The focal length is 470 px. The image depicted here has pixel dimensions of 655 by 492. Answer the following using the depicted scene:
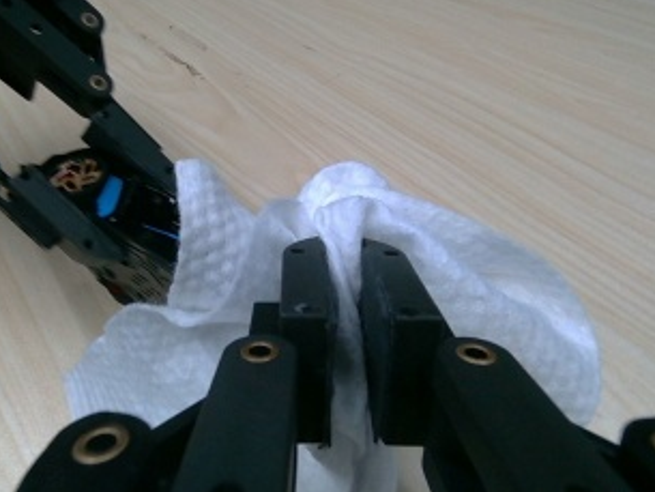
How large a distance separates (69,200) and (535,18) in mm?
372

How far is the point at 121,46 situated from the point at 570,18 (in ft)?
1.15

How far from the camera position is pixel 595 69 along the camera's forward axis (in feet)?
1.05

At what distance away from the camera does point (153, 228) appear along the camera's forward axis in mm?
150

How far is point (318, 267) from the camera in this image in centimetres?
8.8

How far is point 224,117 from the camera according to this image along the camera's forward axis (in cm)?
28.7

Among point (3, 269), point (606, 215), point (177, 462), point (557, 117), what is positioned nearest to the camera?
point (177, 462)

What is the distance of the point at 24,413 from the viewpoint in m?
0.16

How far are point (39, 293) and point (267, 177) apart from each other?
0.12 metres

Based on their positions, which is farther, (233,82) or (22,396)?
(233,82)

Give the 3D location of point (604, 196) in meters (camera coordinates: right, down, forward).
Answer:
(0.136, -0.024, 0.239)

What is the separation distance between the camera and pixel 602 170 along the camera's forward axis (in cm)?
25.2

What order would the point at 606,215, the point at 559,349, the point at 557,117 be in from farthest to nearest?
the point at 557,117
the point at 606,215
the point at 559,349

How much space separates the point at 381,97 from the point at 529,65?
10.9 centimetres

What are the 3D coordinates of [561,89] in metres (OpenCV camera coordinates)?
(0.147, -0.099, 0.305)

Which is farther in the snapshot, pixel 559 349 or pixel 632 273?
pixel 632 273

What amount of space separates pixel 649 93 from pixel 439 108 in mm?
130

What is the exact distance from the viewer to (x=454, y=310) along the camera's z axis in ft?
0.35

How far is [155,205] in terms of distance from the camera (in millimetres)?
152

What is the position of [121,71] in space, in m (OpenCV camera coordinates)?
(-0.149, -0.126, 0.325)

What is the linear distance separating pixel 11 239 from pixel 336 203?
0.18 m

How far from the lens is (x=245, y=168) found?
0.835 ft

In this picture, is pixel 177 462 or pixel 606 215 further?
pixel 606 215
